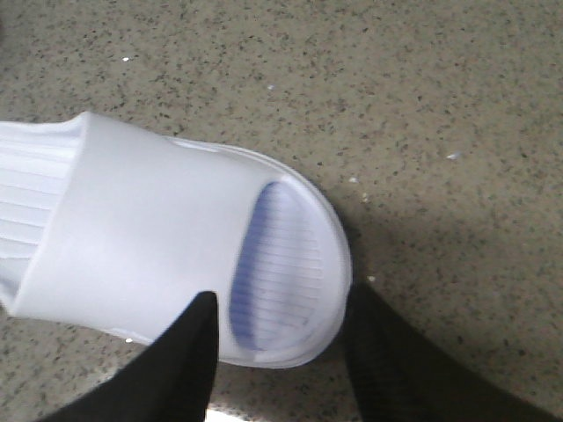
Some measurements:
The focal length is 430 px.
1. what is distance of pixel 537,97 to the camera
It's 0.235 m away.
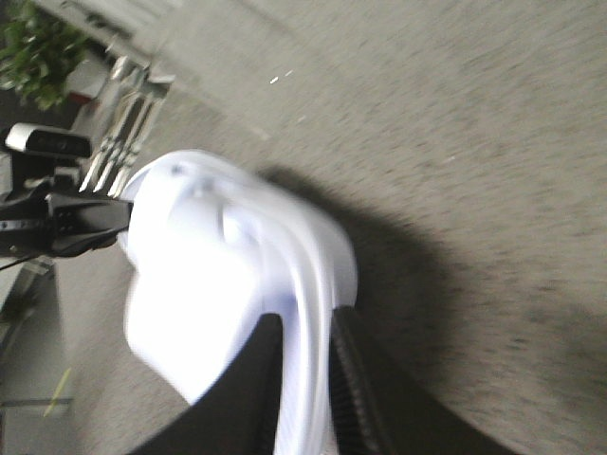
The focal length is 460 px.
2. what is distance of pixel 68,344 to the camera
It's 0.685 m away.
